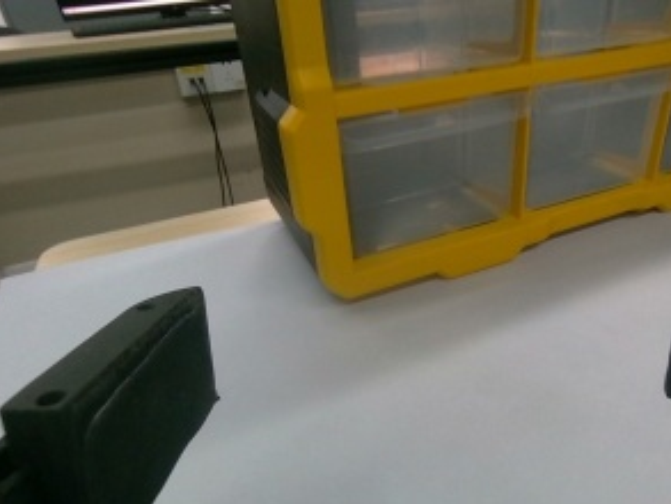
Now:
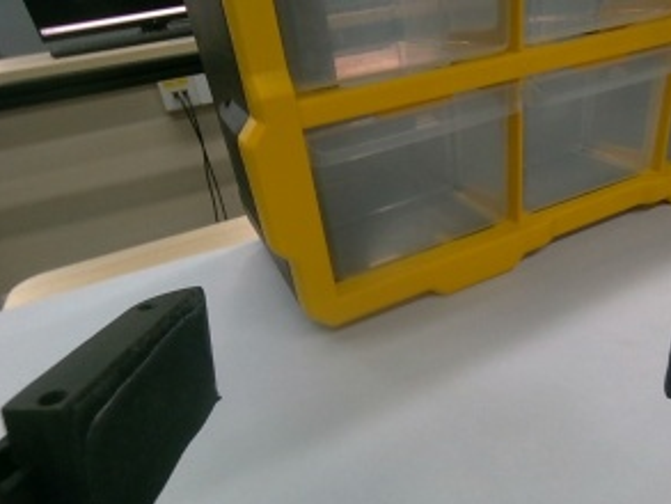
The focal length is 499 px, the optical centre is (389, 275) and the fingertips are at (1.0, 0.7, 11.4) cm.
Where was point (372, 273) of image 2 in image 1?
[385, 254]
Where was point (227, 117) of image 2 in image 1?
[266, 105]
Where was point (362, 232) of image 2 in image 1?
[379, 217]
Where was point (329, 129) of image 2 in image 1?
[359, 121]
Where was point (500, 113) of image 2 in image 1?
[510, 117]
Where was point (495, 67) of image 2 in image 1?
[508, 75]
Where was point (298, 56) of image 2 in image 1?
[337, 53]
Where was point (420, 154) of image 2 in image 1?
[434, 151]
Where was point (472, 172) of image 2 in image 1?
[481, 171]
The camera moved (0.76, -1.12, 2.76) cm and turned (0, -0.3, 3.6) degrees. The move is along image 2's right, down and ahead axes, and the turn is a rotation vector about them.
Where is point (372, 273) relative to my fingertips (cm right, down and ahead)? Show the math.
In image 1: (385, 254)
Lens distortion: small
Corrected for the turn = (385, 254) rotated by (0, 0.3, -3.6) degrees = (386, 254)
Disparity in y = 254 - 273 = -19 px
Pixels from centre = 254 - 275 = -21 px
Depth = (focal length × move down - pixels from centre × move ahead) / disparity = (499 × (-1.12) - (-21) × 2.76) / (-19) = (-558.88 - (-57.96)) / (-19) = -500.92 / (-19) = 26.4 cm
Right of the camera = (x - centre x) × depth / focal length = (372 - 389) × 26.4 / 499 = -0.9 cm
Down from the camera = (y - centre y) × depth / focal length = (273 - 275) × 26.4 / 499 = -0.1 cm
From the fingertips = (right, down, depth) - fingertips = (-0.9, -0.1, 26.4) - (1.0, 0.7, 11.4) = (-1.9, -0.8, 15.0) cm
Between the fingers? no
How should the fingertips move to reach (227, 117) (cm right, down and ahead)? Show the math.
In image 1: (266, 105)
Lens distortion: small
Corrected for the turn = (266, 105) rotated by (0, 0.3, -3.6) degrees = (258, 113)
Disparity in x = 258 - 227 = 31 px
Pixels from centre = 258 - 389 = -131 px
Depth = (focal length × move right - pixels from centre × move ahead) / disparity = (499 × 0.76 - (-131) × 2.76) / 31 = (379.24 - (-361.56)) / 31 = 740.8 / 31 = 23.9 cm
Right of the camera = (x - centre x) × depth / focal length = (227 - 389) × 23.9 / 499 = -7.8 cm
Down from the camera = (y - centre y) × depth / focal length = (117 - 275) × 23.9 / 499 = -7.6 cm
From the fingertips = (right, down, depth) - fingertips = (-7.8, -7.6, 23.9) - (1.0, 0.7, 11.4) = (-8.8, -8.3, 12.5) cm
Between the fingers? no
